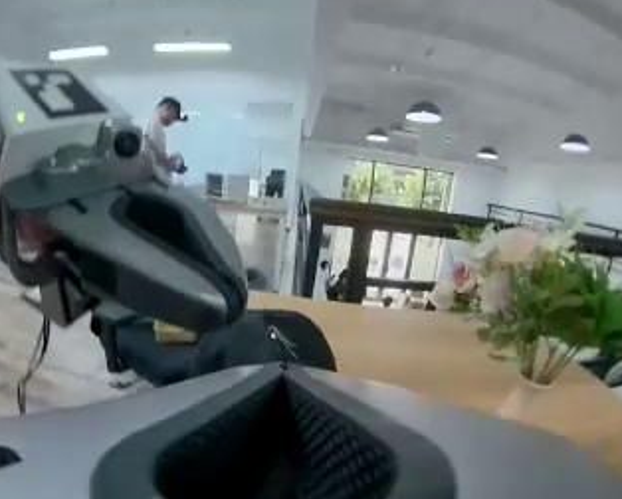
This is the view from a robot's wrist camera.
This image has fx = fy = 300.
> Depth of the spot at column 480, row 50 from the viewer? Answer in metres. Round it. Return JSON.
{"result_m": 3.7}
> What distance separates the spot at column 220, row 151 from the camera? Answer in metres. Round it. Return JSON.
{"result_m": 5.0}
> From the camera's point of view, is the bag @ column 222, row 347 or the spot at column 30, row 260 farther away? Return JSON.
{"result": "bag @ column 222, row 347"}
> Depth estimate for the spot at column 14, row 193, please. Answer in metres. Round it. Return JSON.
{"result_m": 0.1}
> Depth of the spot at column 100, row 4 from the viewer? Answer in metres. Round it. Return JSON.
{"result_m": 3.1}
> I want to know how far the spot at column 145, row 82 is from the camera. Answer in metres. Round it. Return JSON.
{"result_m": 4.3}
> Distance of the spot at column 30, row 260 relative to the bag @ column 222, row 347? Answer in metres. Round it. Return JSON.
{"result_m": 0.2}
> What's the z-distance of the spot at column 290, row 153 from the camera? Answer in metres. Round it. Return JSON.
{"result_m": 5.1}
